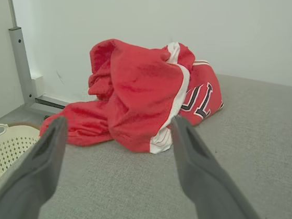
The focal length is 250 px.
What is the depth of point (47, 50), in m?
0.98
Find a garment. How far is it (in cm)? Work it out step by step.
Location: (141, 93)
Opposite edges: (129, 151), (136, 46)
Span in pixels = √((136 − 129)² + (151 − 46)²) = 105 px
Physical span ≈ 14.4 cm
Distance from the camera = focal length × physical span / span in pixels = 250 × 14.4 / 105 = 34.3 cm
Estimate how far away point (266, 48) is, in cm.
63.3
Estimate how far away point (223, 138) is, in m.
0.33
